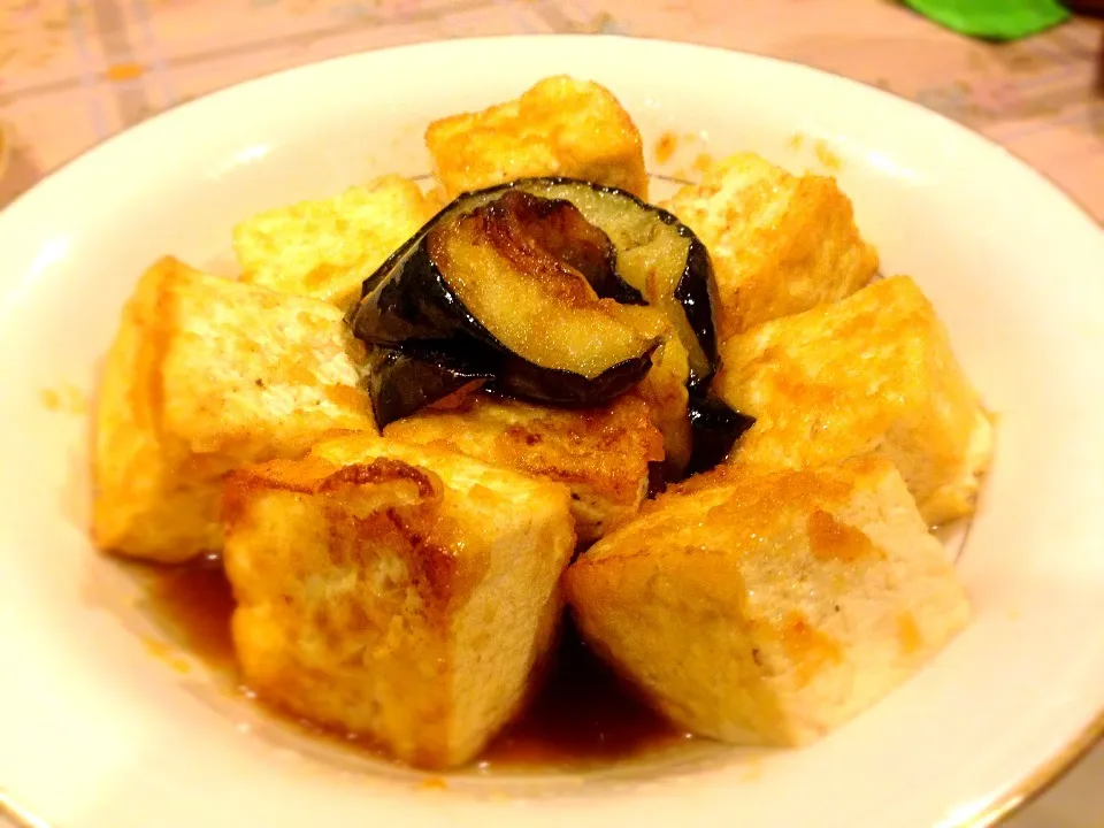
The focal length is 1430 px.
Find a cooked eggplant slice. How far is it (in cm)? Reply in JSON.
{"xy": [511, 300], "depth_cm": 23.3}
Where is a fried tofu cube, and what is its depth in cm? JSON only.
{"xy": [772, 599], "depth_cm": 20.4}
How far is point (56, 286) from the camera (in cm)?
26.1
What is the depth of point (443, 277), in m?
0.23
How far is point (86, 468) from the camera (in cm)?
24.8
